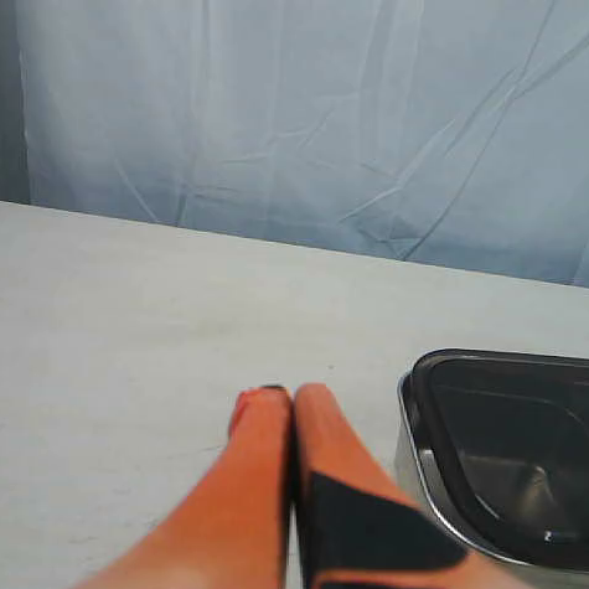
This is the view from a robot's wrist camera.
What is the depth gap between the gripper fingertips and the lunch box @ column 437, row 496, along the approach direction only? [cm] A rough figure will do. 13 cm
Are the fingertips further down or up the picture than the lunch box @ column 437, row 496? Up
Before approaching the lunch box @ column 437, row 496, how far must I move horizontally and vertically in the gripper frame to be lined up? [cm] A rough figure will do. Right by 7 cm and down by 13 cm
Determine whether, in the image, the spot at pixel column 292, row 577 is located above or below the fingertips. Below
